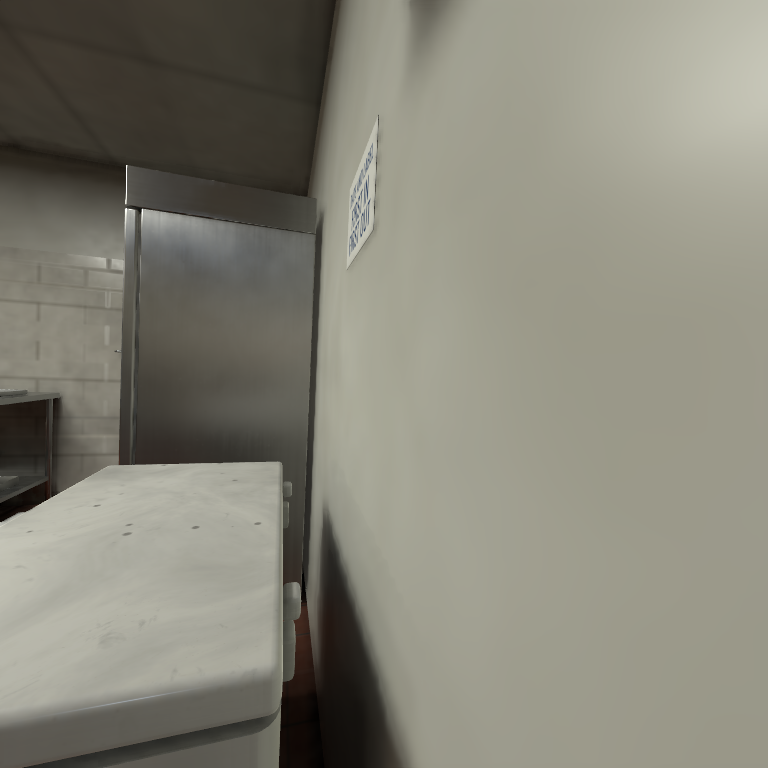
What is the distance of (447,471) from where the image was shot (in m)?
0.36

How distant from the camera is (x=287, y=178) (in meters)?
2.95

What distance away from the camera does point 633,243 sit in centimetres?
17.4

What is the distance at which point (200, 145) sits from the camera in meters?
2.56

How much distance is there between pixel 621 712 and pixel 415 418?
1.009ft

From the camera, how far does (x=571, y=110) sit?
8.50 inches

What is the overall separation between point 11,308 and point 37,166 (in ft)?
3.65

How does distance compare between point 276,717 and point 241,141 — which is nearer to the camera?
point 276,717

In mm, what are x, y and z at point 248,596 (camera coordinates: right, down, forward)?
(-190, 298, 499)

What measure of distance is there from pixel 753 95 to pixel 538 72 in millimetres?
162

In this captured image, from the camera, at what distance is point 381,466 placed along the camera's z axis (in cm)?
58.6

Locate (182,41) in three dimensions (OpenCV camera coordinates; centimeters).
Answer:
(-98.8, -167.9, 174.2)

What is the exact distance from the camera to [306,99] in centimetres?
207.8

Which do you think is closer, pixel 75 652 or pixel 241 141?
pixel 75 652

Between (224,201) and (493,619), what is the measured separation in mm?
1852

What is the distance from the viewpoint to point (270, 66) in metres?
1.86

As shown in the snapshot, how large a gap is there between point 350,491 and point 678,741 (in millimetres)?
716

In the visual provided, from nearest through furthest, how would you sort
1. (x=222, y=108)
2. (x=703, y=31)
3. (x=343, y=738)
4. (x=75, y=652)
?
(x=703, y=31) < (x=75, y=652) < (x=343, y=738) < (x=222, y=108)

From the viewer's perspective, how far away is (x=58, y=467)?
2.85 m

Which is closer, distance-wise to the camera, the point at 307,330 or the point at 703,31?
the point at 703,31

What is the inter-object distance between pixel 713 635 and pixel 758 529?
0.155ft

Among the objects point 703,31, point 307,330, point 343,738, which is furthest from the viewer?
point 307,330

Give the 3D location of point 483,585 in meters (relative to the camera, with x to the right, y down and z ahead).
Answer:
(0.081, 0.163, 0.288)
